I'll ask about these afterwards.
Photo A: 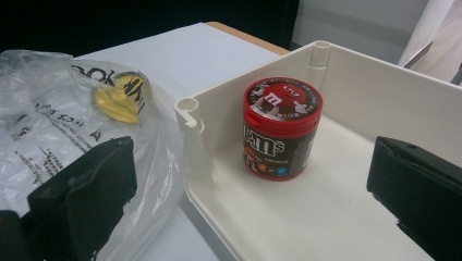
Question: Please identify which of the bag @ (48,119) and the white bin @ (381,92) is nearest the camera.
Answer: That would be the white bin.

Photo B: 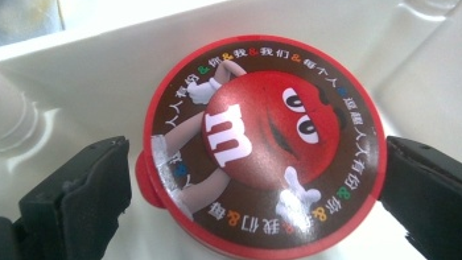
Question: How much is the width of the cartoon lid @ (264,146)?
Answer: 2.5 inches, roughly.

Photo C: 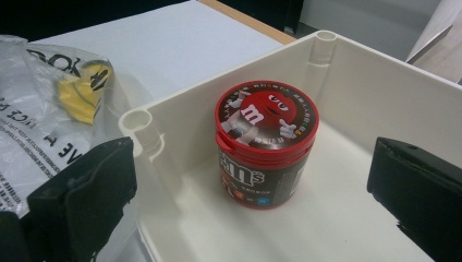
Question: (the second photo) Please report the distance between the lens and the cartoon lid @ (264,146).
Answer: Close to 2.8 inches.

